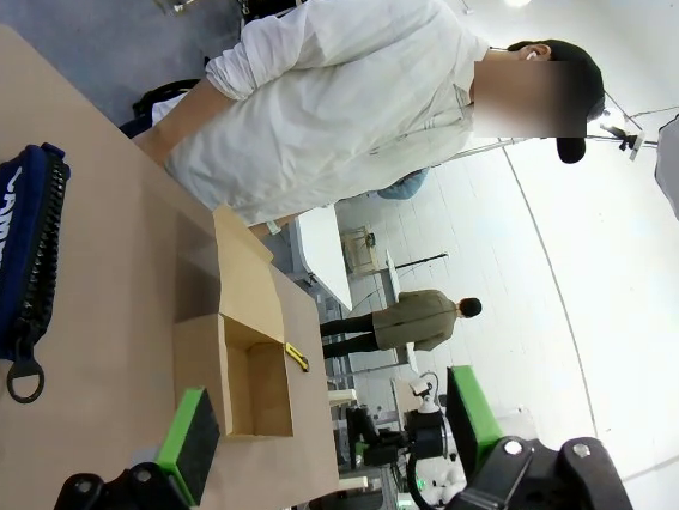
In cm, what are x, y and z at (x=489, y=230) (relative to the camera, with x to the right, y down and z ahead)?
(162.8, -27.0, 452.2)

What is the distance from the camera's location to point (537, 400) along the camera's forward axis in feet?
12.393

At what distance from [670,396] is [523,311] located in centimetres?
184.6

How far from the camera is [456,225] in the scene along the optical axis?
4654 millimetres

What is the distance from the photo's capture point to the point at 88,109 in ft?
1.734

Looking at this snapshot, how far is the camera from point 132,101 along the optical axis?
1.867 metres

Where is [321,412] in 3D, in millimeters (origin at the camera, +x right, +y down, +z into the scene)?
(-49, 449, 1180)

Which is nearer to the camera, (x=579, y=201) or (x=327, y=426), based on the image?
(x=327, y=426)

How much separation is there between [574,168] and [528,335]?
1988mm

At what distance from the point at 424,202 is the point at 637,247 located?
2.481 m

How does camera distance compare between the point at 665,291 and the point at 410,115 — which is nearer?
the point at 410,115

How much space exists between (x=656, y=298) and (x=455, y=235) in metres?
2.341

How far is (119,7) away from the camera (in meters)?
1.837

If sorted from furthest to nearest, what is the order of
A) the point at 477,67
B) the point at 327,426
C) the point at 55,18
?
the point at 55,18 → the point at 327,426 → the point at 477,67

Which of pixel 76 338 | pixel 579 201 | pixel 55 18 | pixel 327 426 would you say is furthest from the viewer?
pixel 579 201

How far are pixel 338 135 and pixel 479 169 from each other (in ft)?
14.516

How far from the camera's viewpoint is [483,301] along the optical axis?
4297 mm

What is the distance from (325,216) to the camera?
1804mm

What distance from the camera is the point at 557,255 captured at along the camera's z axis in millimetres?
4171

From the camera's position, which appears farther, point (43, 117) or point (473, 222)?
point (473, 222)

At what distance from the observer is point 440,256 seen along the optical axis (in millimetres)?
4439

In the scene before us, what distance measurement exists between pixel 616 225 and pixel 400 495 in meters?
3.552

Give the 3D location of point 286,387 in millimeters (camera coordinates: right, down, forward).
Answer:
(-99, 252, 794)
